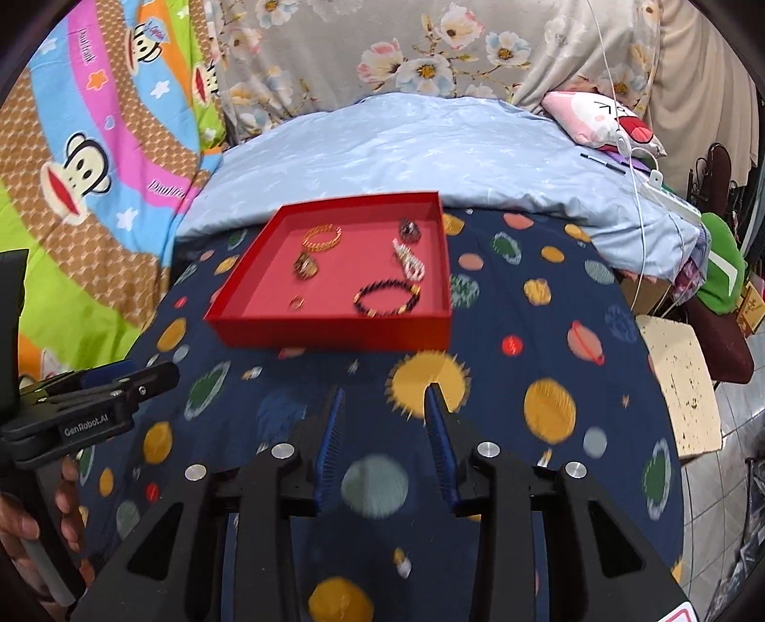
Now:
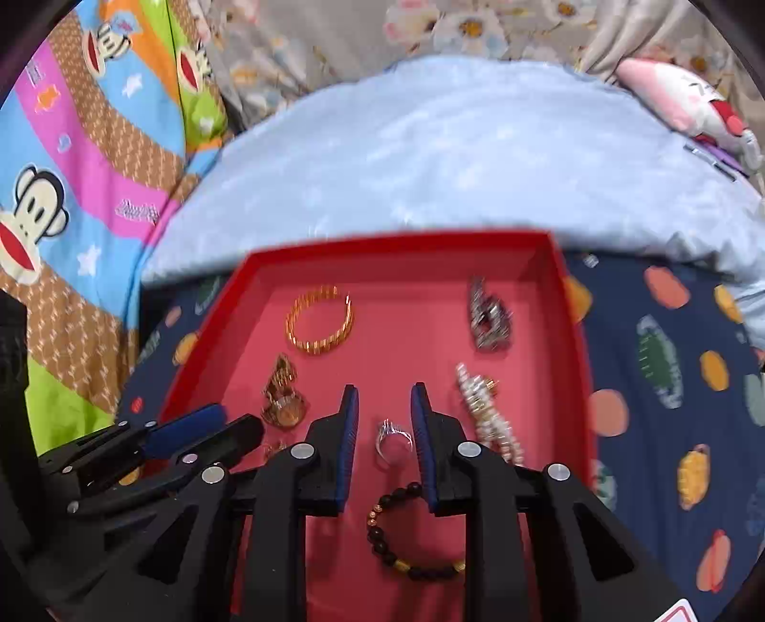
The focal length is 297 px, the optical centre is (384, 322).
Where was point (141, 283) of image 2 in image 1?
[176, 238]
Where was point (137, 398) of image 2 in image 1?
[182, 297]
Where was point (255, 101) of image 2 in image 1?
[246, 119]
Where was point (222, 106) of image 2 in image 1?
[223, 120]
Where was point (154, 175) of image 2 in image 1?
[177, 166]
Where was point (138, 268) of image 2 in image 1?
[172, 228]
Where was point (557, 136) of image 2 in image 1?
[467, 153]
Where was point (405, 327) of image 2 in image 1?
[368, 238]
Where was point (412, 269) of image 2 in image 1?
[372, 214]
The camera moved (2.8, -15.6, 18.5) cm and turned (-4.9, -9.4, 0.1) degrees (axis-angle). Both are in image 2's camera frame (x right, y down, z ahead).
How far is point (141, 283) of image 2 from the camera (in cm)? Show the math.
Match in image 1: (176, 238)
Lens distortion: too large to triangulate
Estimated depth: about 33.8 cm
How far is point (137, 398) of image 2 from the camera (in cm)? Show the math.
Match in image 1: (182, 297)
Lens distortion: too large to triangulate
Estimated depth: about 24.1 cm
